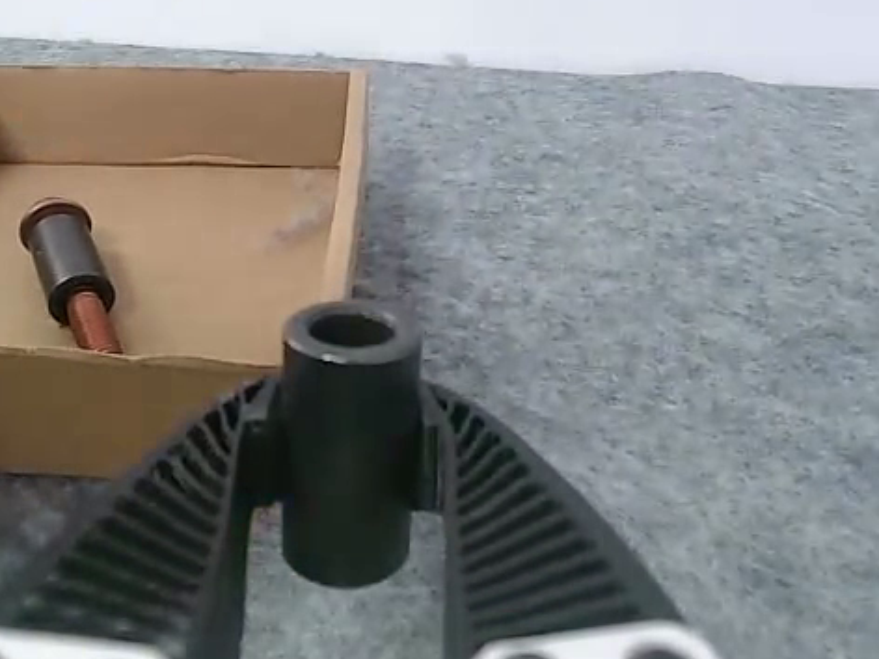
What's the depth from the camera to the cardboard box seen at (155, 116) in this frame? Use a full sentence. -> Judging by eye, the cardboard box seen at (155, 116) is 30.6 centimetres from the camera.
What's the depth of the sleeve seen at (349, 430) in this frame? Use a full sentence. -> Judging by eye, the sleeve seen at (349, 430) is 11.1 centimetres from the camera.
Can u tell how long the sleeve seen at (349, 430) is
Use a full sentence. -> The object referred to as the sleeve seen at (349, 430) is roughly 4.0 centimetres long.
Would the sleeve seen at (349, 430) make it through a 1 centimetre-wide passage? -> No
